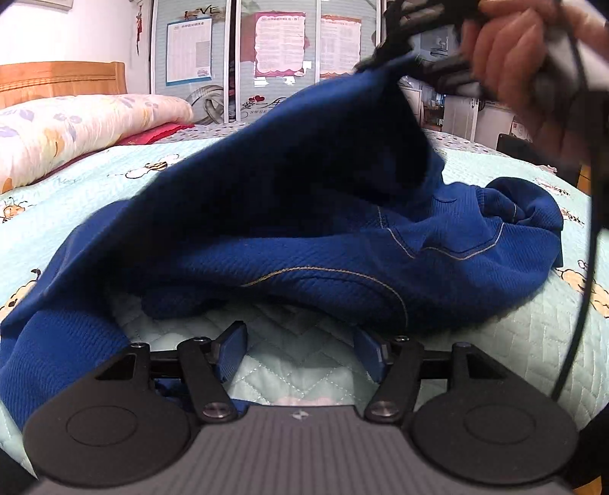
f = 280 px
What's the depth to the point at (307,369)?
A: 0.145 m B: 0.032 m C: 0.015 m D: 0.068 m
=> A
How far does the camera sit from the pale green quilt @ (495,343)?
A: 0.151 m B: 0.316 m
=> A
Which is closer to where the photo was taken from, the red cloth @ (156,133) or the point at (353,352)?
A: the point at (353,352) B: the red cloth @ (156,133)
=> A
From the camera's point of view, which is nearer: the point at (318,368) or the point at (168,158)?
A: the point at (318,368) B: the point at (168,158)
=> A
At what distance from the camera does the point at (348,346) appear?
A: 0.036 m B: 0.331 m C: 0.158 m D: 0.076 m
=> C
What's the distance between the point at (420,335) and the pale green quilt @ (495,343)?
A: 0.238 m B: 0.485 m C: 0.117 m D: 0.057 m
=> D
